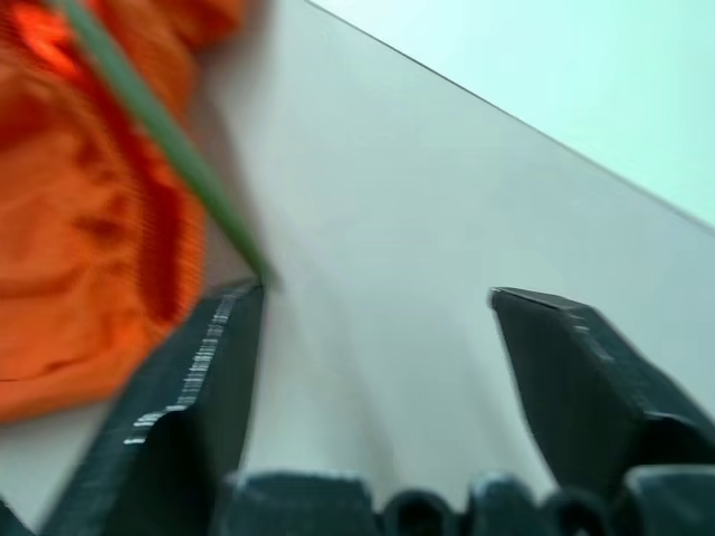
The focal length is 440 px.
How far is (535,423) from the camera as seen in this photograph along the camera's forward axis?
0.265ft

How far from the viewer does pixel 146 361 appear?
6.3 centimetres

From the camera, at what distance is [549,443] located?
7.5 centimetres

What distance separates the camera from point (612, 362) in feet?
0.209

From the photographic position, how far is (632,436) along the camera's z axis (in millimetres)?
59

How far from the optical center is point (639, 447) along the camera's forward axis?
60 millimetres

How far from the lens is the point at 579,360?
6.8 centimetres

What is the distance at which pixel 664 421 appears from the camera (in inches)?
2.29
